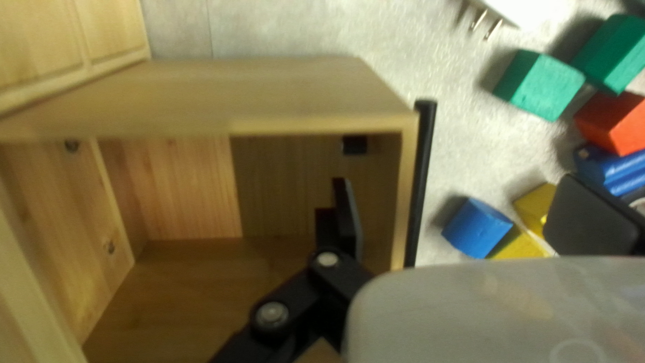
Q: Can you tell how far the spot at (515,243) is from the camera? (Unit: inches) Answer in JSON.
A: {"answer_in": 12.1}
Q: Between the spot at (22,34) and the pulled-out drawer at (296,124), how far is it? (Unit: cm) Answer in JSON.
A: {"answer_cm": 11.9}
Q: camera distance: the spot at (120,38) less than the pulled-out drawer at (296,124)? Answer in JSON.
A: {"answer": false}
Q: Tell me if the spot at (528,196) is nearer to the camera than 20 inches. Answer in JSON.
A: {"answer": true}
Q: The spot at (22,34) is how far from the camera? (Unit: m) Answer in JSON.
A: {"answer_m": 0.144}
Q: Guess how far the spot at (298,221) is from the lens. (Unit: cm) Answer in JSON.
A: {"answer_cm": 30.7}
